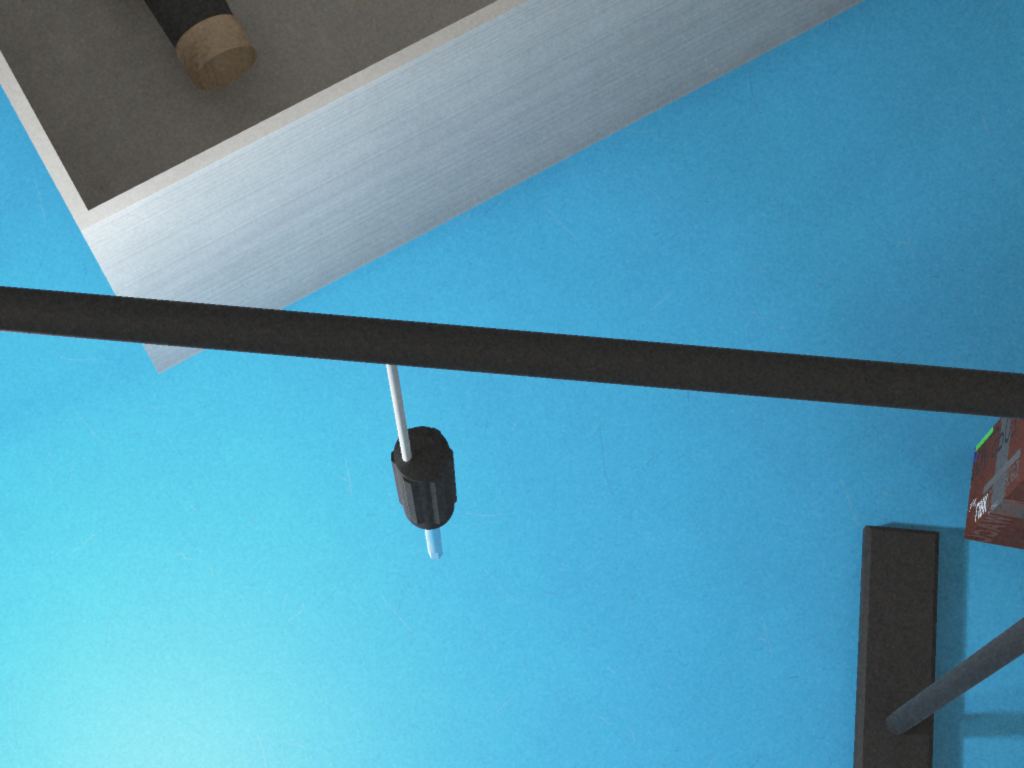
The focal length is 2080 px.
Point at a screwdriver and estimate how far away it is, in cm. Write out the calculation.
Location: (426, 483)
Edge pixels: (399, 498), (455, 487)
Apparent span = √((455 - 399)² + (498 - 487)²) = 57 px
True span ≈ 1.4 cm
Depth = focal length × true span / apparent span = 2080 × 1.4 / 57 = 51.1 cm
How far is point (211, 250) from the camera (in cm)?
78.8
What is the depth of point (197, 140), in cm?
90.3
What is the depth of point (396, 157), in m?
0.80
